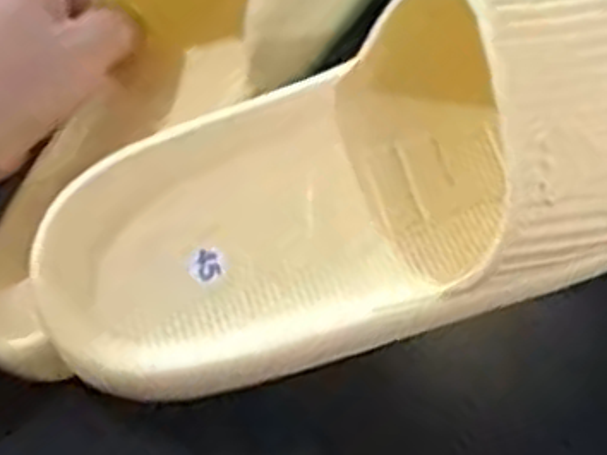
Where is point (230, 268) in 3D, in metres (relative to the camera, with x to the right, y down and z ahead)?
(-0.023, 0.013, 0.342)

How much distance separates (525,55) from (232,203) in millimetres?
107

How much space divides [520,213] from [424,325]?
0.175 ft

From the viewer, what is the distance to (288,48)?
0.397 m

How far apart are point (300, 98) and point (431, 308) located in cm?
8.2

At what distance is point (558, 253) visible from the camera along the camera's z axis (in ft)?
1.084

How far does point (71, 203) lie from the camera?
1.110ft

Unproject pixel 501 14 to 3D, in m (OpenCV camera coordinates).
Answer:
(0.059, -0.064, 0.307)

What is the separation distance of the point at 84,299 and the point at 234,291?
0.151 feet

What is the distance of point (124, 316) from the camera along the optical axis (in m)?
0.338

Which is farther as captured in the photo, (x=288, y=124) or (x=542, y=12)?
(x=288, y=124)

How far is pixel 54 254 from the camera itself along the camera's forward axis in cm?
33.8

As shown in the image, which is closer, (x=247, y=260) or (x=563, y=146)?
(x=563, y=146)

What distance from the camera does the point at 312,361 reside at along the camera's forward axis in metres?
0.340

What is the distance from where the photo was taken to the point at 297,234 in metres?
0.348

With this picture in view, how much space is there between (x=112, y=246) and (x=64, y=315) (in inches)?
1.00

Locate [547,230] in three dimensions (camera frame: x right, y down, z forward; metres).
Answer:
(0.076, 0.001, 0.320)

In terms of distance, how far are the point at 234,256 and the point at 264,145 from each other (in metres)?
0.039

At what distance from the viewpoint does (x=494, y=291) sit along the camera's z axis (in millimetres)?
336

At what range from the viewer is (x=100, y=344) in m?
0.336
